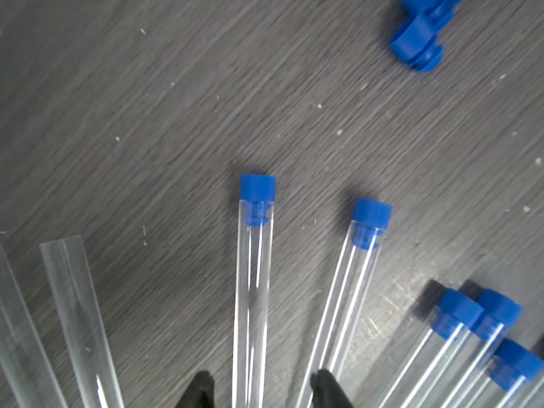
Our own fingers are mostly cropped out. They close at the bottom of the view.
Operator: Say how far the tool tip is from the tube @ (63,256).
[a] 4.0 in [b] 7.5 in
Robot: a
Operator: Is the blue fitted stopper @ (457,309) left or right of the robot hand?
[a] right [b] left
Robot: a
Operator: What is the depth value of the blue fitted stopper @ (457,309)?
[a] 15.4 in [b] 7.3 in [c] 5.0 in [d] 10.6 in
Robot: c
